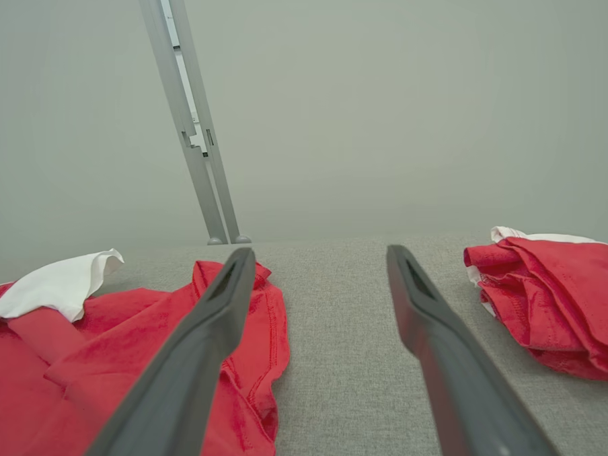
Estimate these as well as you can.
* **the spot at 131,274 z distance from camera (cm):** 46
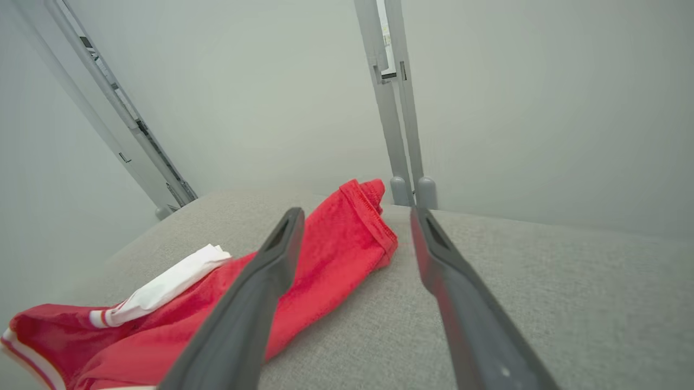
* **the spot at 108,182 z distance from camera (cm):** 84
